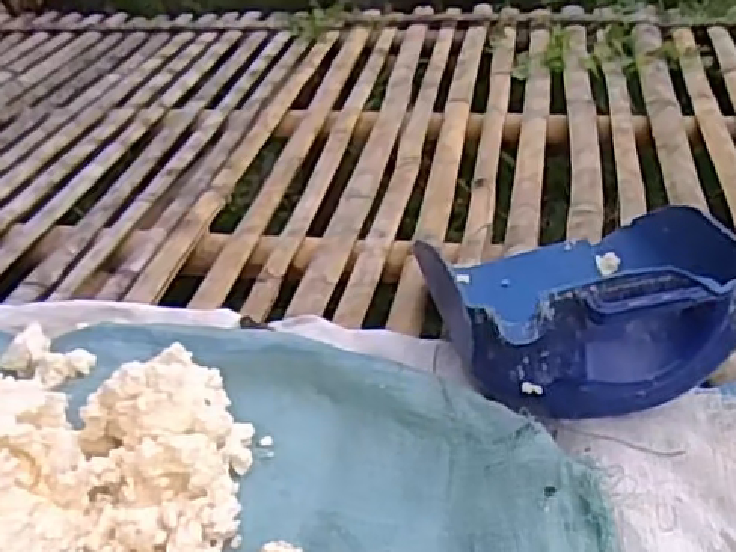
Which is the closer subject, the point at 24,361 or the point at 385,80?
the point at 24,361

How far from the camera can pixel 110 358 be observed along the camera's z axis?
3.083 feet

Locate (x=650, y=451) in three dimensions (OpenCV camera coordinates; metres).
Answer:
(0.253, 0.157, 0.775)

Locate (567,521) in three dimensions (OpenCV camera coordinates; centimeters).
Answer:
(15.9, 19.4, 69.3)

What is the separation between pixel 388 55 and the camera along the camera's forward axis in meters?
1.685

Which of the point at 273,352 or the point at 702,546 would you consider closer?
the point at 702,546

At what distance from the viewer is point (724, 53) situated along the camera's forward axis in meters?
1.523

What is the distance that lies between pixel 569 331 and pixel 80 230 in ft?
2.474

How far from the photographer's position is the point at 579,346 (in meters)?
0.767

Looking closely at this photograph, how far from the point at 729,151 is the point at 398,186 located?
1.607 ft

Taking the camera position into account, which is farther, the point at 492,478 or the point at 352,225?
the point at 352,225

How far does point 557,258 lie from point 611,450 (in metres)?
0.326

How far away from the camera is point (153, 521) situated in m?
0.735

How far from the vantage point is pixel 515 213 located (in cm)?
118.1

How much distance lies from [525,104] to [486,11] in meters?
0.460

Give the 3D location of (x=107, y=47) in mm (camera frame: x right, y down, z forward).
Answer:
(-547, -482, 1861)

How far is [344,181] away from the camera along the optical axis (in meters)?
1.293

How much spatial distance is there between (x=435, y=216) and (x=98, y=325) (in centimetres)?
45.5

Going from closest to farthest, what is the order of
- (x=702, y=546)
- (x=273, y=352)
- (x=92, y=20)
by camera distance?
(x=702, y=546)
(x=273, y=352)
(x=92, y=20)

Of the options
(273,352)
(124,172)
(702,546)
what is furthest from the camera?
(124,172)

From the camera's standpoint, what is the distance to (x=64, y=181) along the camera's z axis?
1.371 metres

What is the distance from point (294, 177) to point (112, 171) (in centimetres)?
29.7

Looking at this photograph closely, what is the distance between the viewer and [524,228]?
1.148m
